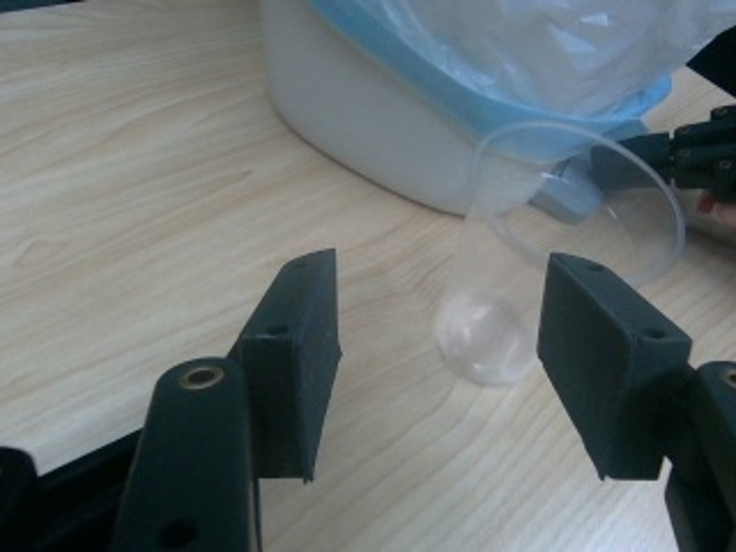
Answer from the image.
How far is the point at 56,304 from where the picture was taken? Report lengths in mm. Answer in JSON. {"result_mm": 208}
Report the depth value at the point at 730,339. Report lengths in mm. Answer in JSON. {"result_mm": 248}
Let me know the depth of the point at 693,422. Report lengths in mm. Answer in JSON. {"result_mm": 67}
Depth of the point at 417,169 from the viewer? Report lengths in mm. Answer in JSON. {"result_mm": 250}
